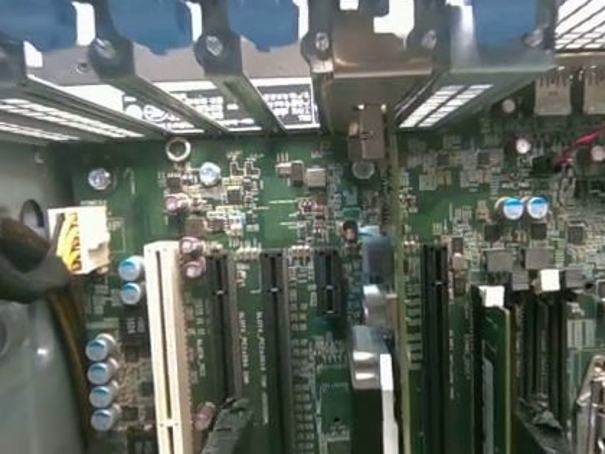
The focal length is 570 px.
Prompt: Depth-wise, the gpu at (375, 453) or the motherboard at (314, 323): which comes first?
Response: gpu

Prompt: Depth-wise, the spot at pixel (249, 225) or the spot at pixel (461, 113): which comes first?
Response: spot at pixel (461, 113)

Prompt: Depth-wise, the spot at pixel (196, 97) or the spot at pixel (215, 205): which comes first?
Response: spot at pixel (196, 97)

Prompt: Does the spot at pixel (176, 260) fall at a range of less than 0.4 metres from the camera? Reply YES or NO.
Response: YES

